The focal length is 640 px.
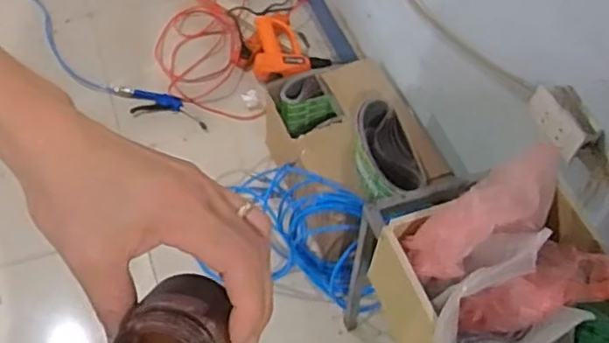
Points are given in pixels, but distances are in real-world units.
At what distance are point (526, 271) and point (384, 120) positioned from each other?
2.349 feet

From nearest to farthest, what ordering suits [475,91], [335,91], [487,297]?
[487,297]
[475,91]
[335,91]

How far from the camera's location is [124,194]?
0.322 metres

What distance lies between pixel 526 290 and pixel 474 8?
2.438 feet

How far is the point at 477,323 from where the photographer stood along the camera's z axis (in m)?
0.775

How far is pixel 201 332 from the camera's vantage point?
31.2cm

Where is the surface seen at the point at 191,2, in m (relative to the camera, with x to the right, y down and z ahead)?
(-0.348, -0.519, 1.966)

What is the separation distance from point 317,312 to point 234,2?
3.462 ft

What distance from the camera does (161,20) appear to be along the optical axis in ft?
6.488

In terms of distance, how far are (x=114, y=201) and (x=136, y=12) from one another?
182.8 cm

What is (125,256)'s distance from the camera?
32.7cm

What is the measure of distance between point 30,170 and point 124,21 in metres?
1.817

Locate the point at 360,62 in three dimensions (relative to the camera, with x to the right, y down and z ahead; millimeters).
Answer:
(141, -277, 1630)

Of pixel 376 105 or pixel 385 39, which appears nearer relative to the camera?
pixel 376 105

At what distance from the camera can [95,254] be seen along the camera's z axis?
1.064 feet

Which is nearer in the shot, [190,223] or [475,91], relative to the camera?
[190,223]

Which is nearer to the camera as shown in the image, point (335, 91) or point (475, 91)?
point (475, 91)

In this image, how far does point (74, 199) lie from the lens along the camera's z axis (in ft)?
1.062

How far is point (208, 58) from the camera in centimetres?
186.1

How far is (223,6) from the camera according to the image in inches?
78.32

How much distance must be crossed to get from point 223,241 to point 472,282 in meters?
0.493

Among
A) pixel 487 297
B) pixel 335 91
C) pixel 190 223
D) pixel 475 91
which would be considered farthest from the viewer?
pixel 335 91

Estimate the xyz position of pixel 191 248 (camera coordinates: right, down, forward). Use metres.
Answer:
(-0.057, 0.039, 0.322)
